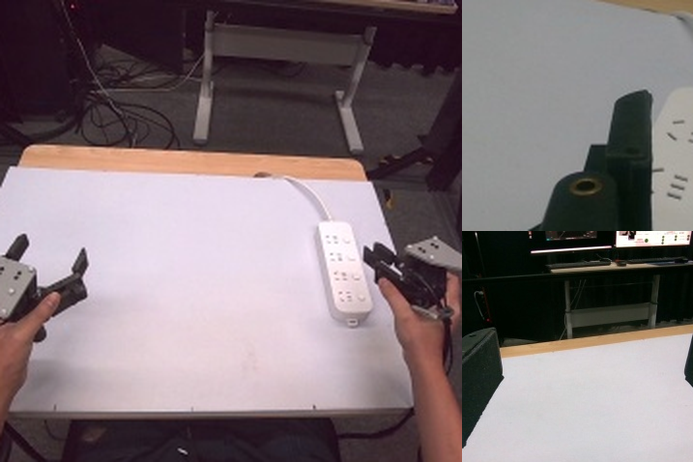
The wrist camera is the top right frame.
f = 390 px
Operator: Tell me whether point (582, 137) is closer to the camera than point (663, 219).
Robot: No.
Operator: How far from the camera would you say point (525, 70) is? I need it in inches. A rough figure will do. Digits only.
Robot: 14
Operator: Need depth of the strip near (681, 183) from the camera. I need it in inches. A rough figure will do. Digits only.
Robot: 8
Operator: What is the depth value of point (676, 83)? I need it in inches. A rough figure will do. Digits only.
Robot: 12
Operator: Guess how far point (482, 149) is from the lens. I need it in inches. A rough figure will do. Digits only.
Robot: 11
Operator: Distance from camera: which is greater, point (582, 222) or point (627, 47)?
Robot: point (627, 47)
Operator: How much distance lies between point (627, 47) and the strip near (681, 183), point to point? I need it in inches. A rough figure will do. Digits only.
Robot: 7
